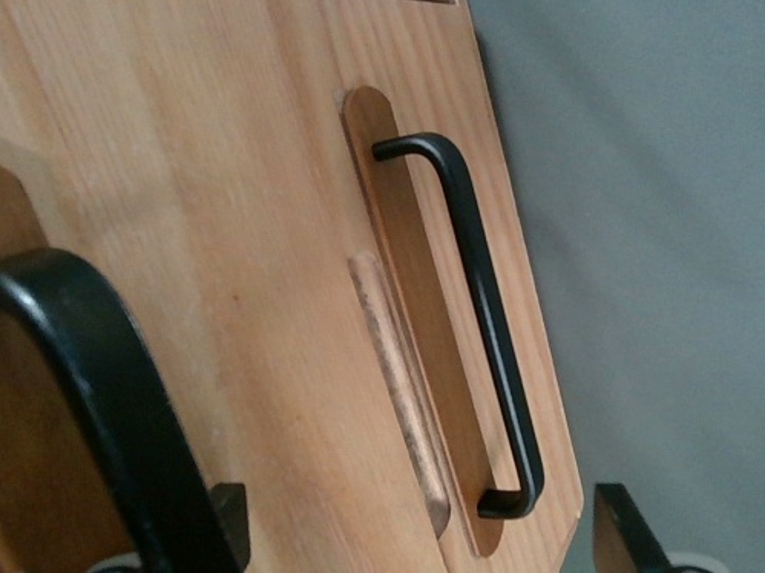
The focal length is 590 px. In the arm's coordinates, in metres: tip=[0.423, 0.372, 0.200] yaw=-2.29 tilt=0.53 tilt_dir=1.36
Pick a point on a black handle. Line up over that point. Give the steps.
Black handle: at (69, 310)
Spot straight below the gripper: (610, 253)
Gap right in the picture ~ -0.018 m
Gap up in the picture ~ 0.073 m (as if seen from straight overhead; perspective puts the point's pixel below the landing spot)
Picture right, in the arm's axes = (cos(yaw), sin(yaw)) = (cos(-2.29), sin(-2.29)) = (-0.659, -0.752)
Picture up, in the arm's axes = (-sin(yaw), cos(yaw)) = (0.752, -0.659)
Move = gap right * picture right + gap up * picture up = -0.018 * (-0.659, -0.752) + 0.073 * (0.752, -0.659) = (0.067, -0.035) m
Goal = tip + move = (0.423, 0.372) + (0.067, -0.035) = (0.490, 0.337) m
Length of the move = sqrt(0.067**2 + (-0.035)**2) = 0.076 m
Lined up to begin with (within 0.02 m)? 0.076 >= 0.02, so no
